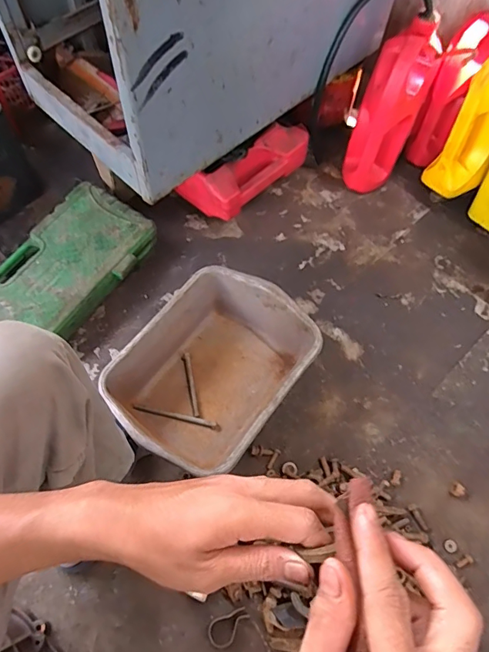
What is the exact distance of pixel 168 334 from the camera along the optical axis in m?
0.813

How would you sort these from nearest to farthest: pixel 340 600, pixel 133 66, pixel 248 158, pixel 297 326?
pixel 340 600 → pixel 133 66 → pixel 297 326 → pixel 248 158

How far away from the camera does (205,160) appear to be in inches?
33.42

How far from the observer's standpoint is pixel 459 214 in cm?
106.3

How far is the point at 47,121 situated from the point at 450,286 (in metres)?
1.053

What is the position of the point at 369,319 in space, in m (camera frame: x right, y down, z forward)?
(0.253, -0.009, 0.935)

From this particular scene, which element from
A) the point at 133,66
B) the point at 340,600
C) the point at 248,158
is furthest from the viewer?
the point at 248,158

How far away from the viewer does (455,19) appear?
1.049 metres

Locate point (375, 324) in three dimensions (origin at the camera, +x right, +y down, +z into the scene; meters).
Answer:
(0.261, 0.001, 0.928)

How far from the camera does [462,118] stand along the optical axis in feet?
3.063

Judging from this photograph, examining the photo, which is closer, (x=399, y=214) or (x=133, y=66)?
(x=133, y=66)

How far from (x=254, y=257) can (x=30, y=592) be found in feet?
2.483

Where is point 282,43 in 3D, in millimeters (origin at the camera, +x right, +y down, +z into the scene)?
(61, -466, 796)

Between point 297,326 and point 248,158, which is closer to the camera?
point 297,326

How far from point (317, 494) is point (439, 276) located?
0.833 metres

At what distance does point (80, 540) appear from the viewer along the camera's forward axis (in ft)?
0.800

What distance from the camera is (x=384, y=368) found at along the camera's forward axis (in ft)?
2.878

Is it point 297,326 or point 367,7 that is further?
point 367,7

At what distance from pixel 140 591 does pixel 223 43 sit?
2.782 feet

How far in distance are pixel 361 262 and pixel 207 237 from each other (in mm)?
341

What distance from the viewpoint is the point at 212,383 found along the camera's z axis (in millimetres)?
841

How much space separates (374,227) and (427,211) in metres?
0.126

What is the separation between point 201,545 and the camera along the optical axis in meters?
0.236
